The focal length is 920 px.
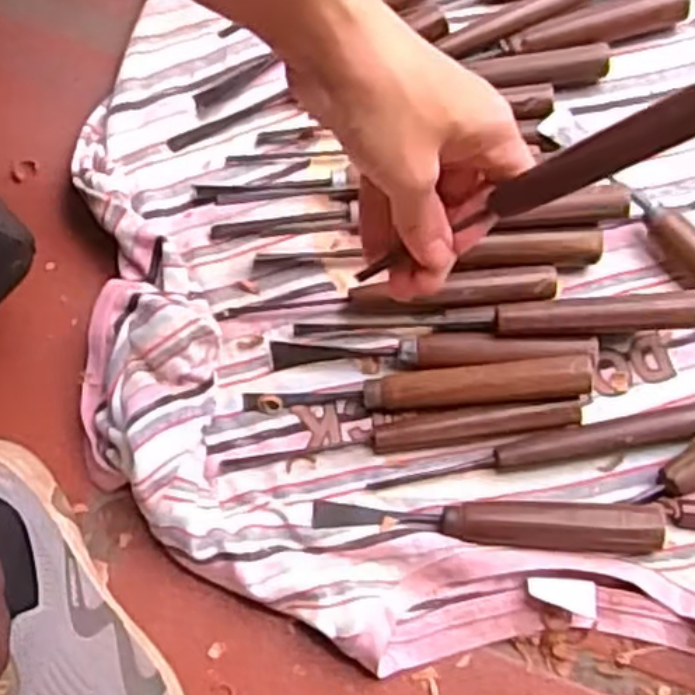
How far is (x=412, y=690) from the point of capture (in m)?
0.462

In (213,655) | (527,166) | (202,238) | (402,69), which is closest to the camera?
(402,69)

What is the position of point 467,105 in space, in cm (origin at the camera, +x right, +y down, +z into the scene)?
(4.5, -9.1, 34.7)

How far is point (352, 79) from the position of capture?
0.327 m

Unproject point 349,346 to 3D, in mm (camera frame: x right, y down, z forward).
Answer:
(1, 0, 504)

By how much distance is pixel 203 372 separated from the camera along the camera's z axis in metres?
0.486

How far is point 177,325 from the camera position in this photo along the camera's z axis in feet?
1.557

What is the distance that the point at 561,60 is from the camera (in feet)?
1.809

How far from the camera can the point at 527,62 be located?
1.811 ft

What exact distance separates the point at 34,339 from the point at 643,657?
0.365m

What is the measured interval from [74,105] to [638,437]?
37.3cm

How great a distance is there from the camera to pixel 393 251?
1.331 ft

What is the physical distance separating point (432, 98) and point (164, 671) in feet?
0.977

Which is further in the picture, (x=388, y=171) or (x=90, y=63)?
(x=90, y=63)

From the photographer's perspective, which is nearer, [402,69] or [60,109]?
[402,69]

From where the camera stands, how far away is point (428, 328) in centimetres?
50.2

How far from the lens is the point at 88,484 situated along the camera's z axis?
48.6cm

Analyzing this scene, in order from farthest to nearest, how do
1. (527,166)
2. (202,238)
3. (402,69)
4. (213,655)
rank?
(202,238) > (213,655) > (527,166) > (402,69)

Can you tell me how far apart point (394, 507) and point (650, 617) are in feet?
0.452

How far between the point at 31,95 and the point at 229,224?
5.98 inches

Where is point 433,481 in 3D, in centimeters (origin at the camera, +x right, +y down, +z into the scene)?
(4.5, 7.0, 48.8)

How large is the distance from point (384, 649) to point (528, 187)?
232 millimetres

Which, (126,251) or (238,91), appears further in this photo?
(238,91)
